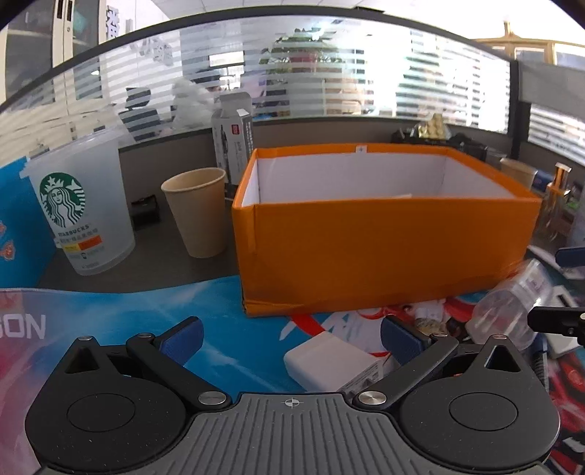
Which is farther from the spot the photo was taken from, the orange box near (x=384, y=249) or the point at (x=174, y=93)? Answer: point at (x=174, y=93)
Next, the distance between the point at (x=103, y=113) and the orange box near (x=384, y=249). Use centimetres. Round it. Leave out the unit. Answer: 52
Next, the distance between the point at (x=405, y=267) and the point at (x=91, y=323). Use centimetres. Round it. Leave out the unit. Answer: 30
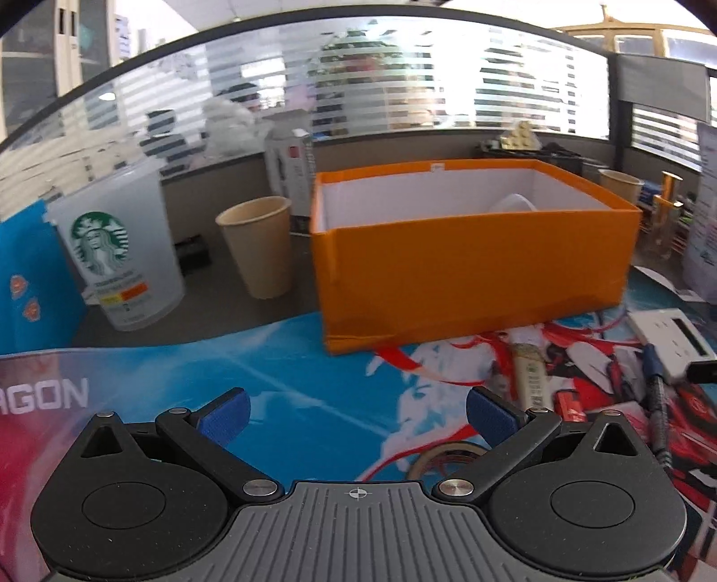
Which is farther from the spot the photo was taken from, the green logo near (x=119, y=251) or the point at (x=258, y=183)? Answer: point at (x=258, y=183)
Next, the distance between the green logo near (x=119, y=251) and the point at (x=283, y=88). Use centimetres. Round it. Leave out the unit. Answer: 32
Next, the distance between the point at (x=258, y=183) and the point at (x=306, y=131). Use centimetres. Round it. Leave out the unit. Answer: 12
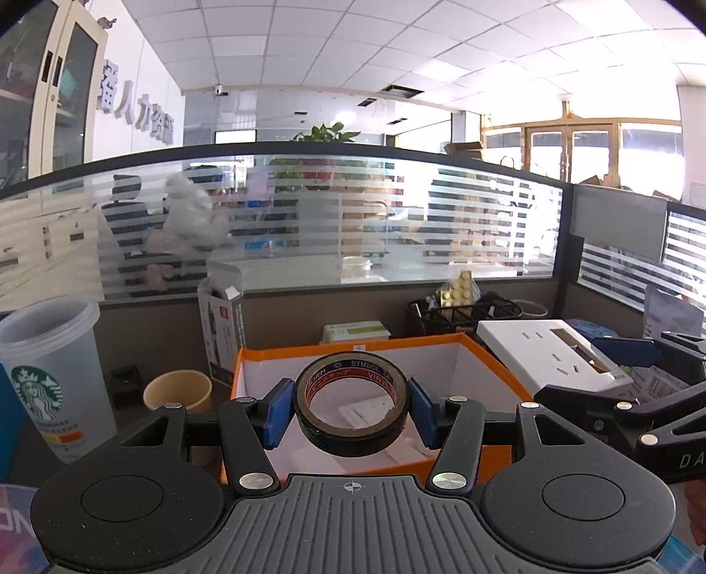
Which is farther from the spot the photo was taken from, the plate near (x=546, y=353) or the paper cup near (x=178, y=392)? Answer: paper cup
Next, the distance between the plate near (x=546, y=353) and the point at (x=449, y=412). Use centimetres. Round it. Leave out the unit. Answer: 11
Next, the distance between the paper cup near (x=178, y=392) and the point at (x=198, y=173). Use centimetres. Round it. Leave out the unit. Answer: 29
